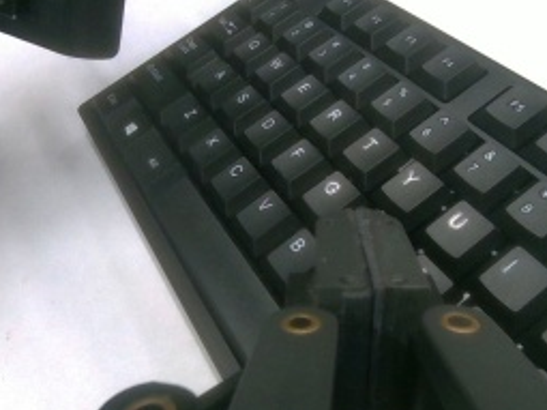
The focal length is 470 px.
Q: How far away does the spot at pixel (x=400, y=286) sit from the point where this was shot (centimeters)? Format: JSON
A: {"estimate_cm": 7.6}
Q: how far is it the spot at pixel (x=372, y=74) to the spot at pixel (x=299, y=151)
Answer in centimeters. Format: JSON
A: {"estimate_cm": 3.9}
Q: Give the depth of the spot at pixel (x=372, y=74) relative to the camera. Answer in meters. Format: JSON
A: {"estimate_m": 0.160}
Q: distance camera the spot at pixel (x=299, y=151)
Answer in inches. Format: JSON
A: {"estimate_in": 6.0}
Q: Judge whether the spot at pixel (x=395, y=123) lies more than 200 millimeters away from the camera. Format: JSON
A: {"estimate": false}
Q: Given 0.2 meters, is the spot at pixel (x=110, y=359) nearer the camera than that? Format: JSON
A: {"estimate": true}
